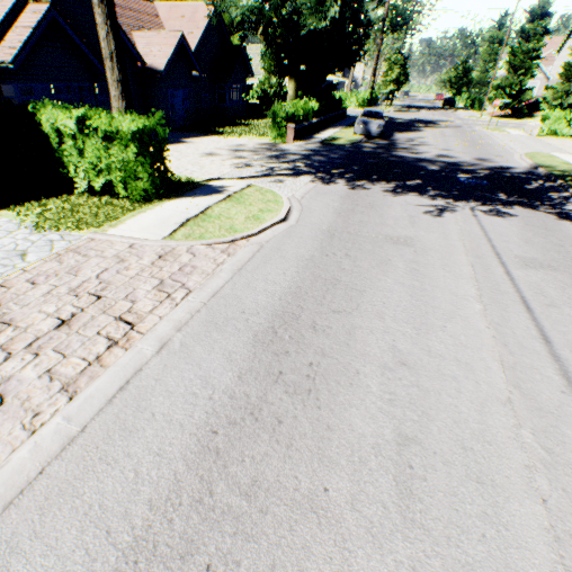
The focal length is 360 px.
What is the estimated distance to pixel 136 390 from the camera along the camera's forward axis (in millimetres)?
4032

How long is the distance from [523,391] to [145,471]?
4517mm

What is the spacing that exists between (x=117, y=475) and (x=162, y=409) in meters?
0.82

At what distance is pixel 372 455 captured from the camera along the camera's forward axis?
3624 mm

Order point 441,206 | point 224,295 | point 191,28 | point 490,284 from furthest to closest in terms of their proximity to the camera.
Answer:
1. point 191,28
2. point 441,206
3. point 490,284
4. point 224,295

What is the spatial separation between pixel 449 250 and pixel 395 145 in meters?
16.6

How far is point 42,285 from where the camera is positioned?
5806 mm

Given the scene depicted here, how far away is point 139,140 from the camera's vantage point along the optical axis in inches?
358

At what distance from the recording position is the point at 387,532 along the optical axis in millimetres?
2995

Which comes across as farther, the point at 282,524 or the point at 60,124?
the point at 60,124

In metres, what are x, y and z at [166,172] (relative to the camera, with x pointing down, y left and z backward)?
(-3.15, 3.40, -10.02)

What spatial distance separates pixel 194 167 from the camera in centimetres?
1451

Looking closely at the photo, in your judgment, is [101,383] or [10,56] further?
[10,56]

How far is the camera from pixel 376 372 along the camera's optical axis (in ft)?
15.5

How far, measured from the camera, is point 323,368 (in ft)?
15.3

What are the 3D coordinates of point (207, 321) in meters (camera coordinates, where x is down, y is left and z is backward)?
(0.55, 1.20, -5.33)

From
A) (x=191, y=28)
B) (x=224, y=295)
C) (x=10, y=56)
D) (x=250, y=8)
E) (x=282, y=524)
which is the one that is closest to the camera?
(x=282, y=524)

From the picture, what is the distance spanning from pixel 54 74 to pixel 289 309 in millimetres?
16955

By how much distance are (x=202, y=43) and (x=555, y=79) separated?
62.5m

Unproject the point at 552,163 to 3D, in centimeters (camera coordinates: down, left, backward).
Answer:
(-611, -1338, -1970)

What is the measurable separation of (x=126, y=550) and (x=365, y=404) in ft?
9.02

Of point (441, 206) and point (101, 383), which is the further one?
point (441, 206)

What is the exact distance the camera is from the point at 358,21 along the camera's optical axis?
2381cm
